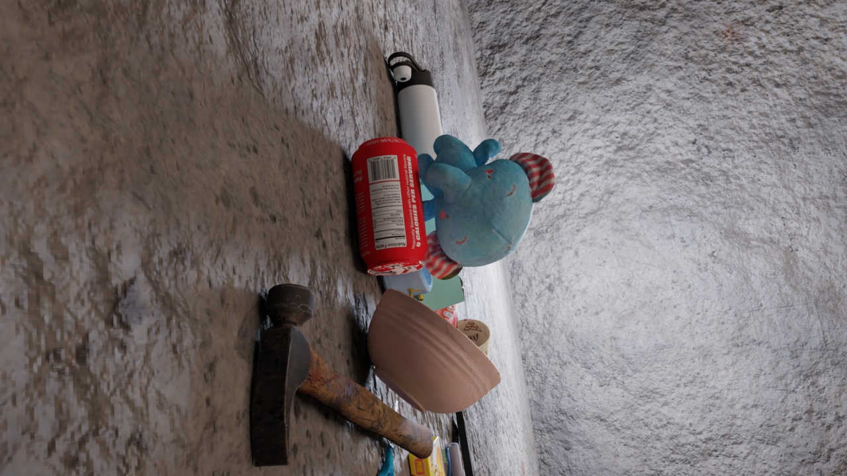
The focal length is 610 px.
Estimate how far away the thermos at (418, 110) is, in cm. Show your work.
Edge pixels: (405, 52), (426, 154)
Physical size across the view ≈ 16.5 cm
Size in the image = √((426 - 405)² + (154 - 52)²) = 104 px
Distance from the camera = focal length · physical size / size in the image = 610 · 16.5 / 104 = 96.8 cm
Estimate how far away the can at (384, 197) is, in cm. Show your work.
Edge pixels: (382, 137), (395, 274)
Physical size across the view ≈ 15.3 cm
Size in the image = √((395 - 382)² + (274 - 137)²) = 138 px
Distance from the camera = focal length · physical size / size in the image = 610 · 15.3 / 138 = 67.6 cm
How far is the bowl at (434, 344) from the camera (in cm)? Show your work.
Edge pixels: (381, 295), (494, 387)
Physical size across the view ≈ 15.0 cm
Size in the image = √((494 - 381)² + (387 - 295)²) = 146 px
Distance from the camera = focal length · physical size / size in the image = 610 · 15.0 / 146 = 62.7 cm
